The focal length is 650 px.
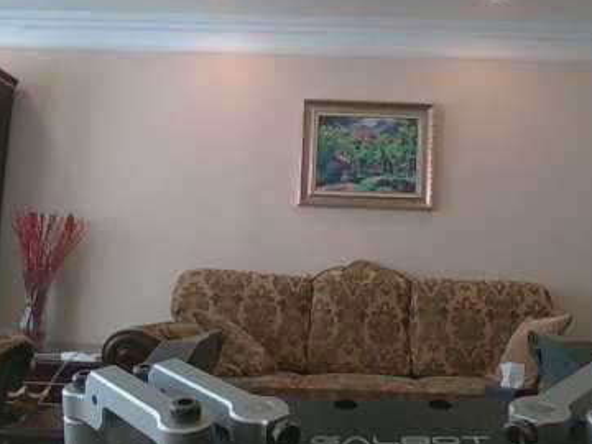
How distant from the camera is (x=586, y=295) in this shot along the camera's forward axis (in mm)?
3567

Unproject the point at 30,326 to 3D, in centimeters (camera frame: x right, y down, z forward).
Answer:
(-142.2, 55.9, 358.9)

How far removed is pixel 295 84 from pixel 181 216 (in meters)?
1.03

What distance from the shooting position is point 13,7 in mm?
3938

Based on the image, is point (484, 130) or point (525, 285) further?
point (484, 130)

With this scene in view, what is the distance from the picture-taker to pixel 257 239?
12.368 ft

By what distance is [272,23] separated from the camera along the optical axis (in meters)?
3.88

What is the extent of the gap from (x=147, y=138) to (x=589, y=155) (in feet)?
8.62

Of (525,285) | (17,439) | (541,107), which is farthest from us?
(541,107)

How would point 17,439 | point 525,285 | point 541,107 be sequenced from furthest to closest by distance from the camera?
1. point 541,107
2. point 525,285
3. point 17,439

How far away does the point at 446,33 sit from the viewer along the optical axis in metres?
3.79

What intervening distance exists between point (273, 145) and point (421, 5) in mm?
1181

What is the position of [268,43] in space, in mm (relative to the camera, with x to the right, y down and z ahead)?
(-161, -1086, 3887)

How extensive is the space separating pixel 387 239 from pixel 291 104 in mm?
985

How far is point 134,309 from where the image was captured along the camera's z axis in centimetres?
378.2

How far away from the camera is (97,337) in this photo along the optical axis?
3.75 m

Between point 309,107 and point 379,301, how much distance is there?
48.41 inches

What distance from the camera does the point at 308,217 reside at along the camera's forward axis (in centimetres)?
375.9

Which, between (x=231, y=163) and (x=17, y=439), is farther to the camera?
(x=231, y=163)

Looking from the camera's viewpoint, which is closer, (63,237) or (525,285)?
(525,285)

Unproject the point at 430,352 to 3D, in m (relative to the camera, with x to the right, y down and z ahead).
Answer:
(0.687, 0.667, 3.269)

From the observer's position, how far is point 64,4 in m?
3.87

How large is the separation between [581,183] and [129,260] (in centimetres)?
267.7
